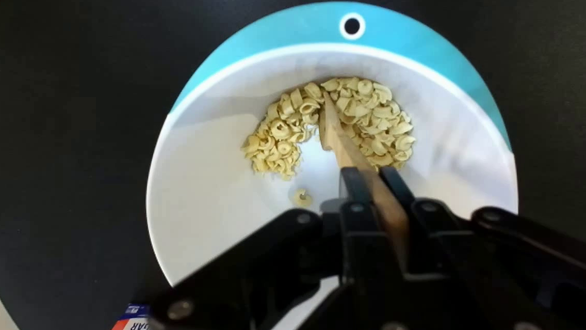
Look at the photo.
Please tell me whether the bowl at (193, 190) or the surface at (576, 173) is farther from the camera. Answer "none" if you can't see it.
The surface at (576, 173).
